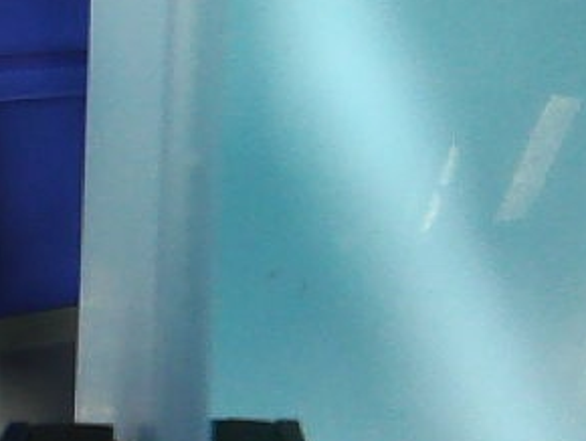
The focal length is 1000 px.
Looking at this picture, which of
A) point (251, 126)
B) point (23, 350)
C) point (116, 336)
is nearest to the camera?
point (116, 336)

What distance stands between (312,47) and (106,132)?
0.257 feet

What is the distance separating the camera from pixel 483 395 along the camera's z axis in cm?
23.0

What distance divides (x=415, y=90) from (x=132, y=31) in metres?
0.107

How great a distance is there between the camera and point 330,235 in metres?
0.230

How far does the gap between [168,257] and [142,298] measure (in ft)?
0.050

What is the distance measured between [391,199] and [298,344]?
39mm

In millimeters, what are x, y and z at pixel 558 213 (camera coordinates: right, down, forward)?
(59, -2, 240)

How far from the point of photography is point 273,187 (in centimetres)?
23.2

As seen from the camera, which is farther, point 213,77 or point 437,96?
point 437,96

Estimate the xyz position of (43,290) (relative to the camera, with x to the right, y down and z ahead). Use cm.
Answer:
(-13.7, 3.9, 53.9)

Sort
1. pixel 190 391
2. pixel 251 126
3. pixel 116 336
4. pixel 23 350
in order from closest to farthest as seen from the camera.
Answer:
pixel 190 391
pixel 116 336
pixel 251 126
pixel 23 350

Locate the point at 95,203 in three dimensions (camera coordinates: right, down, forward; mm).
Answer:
(-37, -3, 187)

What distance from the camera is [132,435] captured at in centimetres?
10.9

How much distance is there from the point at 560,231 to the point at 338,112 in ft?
0.185

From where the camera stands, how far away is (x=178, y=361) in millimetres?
98

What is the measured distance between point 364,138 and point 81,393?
8.5 cm

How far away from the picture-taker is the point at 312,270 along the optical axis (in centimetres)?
22.9

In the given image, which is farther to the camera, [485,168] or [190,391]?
[485,168]

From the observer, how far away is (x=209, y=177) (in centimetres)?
10.4

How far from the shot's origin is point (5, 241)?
1.656ft

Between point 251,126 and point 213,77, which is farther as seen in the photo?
point 251,126

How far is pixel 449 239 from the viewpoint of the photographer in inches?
9.10
